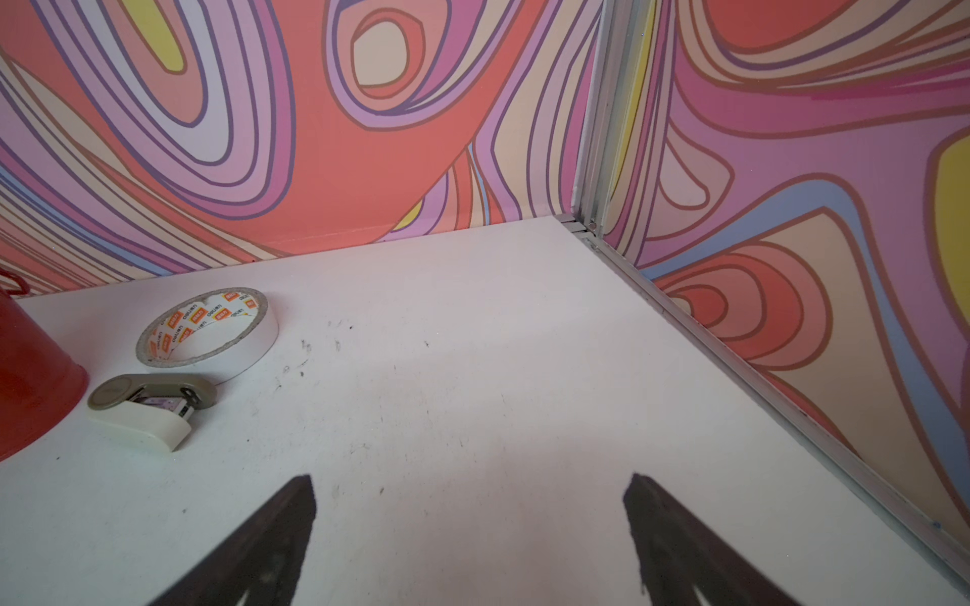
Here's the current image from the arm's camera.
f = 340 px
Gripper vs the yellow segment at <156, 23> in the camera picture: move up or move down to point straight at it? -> up
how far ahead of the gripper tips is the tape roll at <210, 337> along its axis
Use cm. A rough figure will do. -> 19
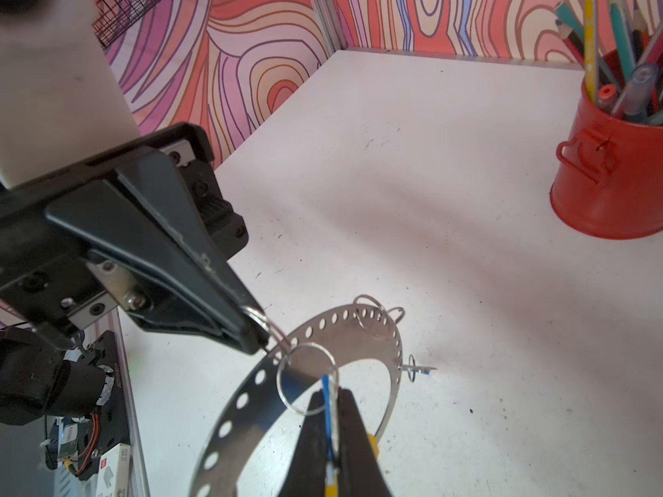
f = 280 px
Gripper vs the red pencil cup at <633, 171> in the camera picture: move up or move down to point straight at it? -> up
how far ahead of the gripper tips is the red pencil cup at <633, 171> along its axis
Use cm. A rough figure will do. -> 13
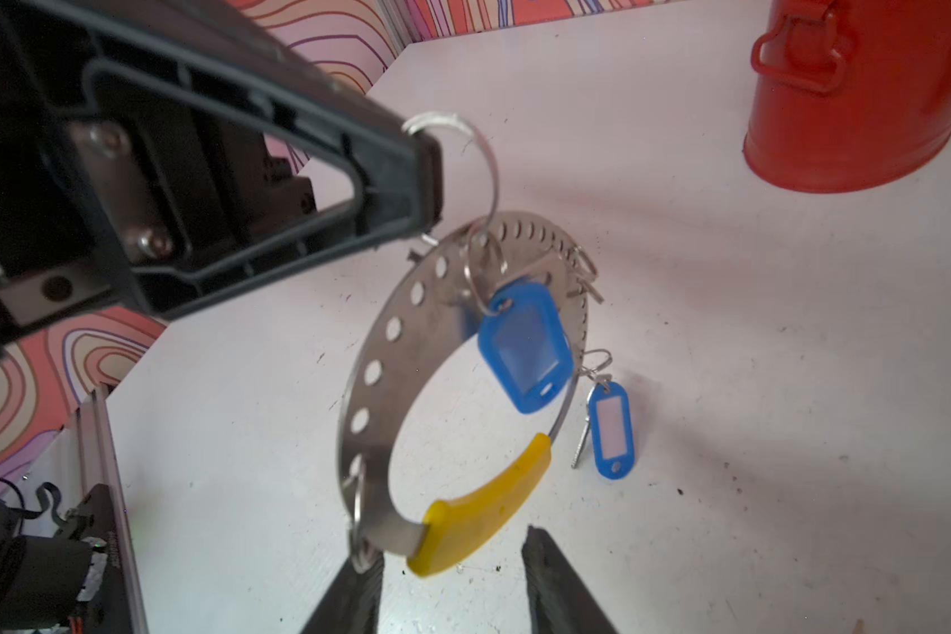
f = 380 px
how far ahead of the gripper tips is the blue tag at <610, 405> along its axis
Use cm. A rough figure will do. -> 10
